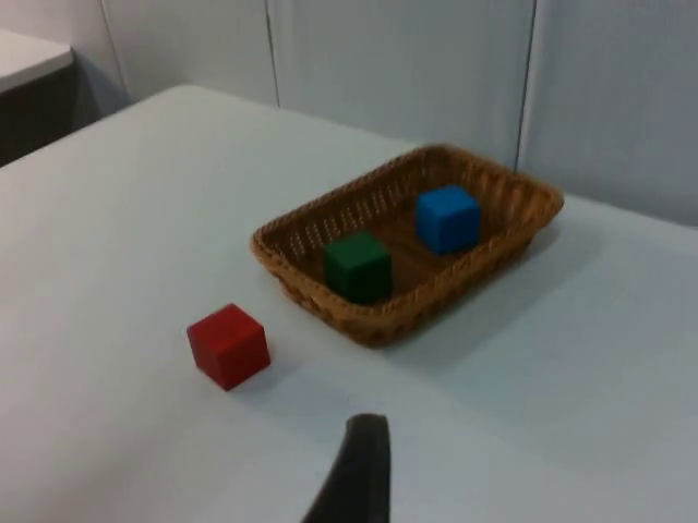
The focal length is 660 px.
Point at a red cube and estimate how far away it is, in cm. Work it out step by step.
Position in the image: (227, 344)
Endpoints: (211, 313), (248, 378)
Span in the image = sqrt((248 - 211)^2 + (378 - 313)^2) = 75 px
Physical span: about 6.6 cm
Depth = focal length * physical span / span in the image = 660 * 6.6 / 75 = 58.1 cm
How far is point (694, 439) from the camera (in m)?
0.513
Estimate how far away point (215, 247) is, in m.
0.758
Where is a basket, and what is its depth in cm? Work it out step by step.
Position in the image: (292, 248)
Endpoints: (294, 301), (533, 179)
Span in the image = sqrt((533 - 294)^2 + (301 - 179)^2) = 268 px
Physical span: about 28.6 cm
Depth = focal length * physical span / span in the image = 660 * 28.6 / 268 = 70.4 cm
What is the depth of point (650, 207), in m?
0.780
